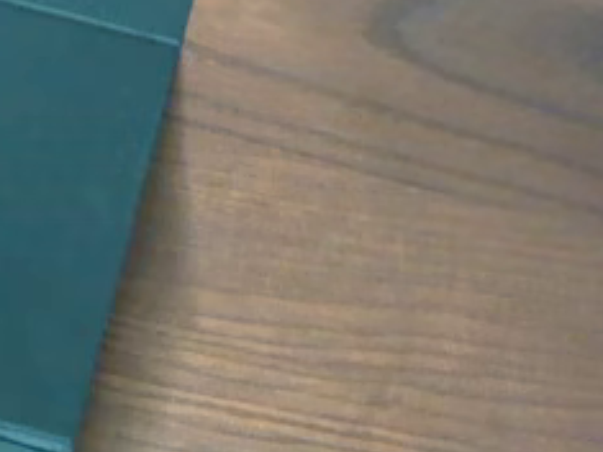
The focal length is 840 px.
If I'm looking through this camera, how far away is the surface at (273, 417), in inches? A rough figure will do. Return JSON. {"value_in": 14}
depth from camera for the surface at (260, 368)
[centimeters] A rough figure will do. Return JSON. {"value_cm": 35}
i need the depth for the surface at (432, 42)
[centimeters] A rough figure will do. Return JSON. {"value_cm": 38}
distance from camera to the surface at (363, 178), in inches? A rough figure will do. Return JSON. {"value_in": 14}
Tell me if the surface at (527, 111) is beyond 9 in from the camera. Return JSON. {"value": true}
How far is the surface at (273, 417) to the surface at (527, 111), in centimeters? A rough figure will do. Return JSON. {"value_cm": 17}
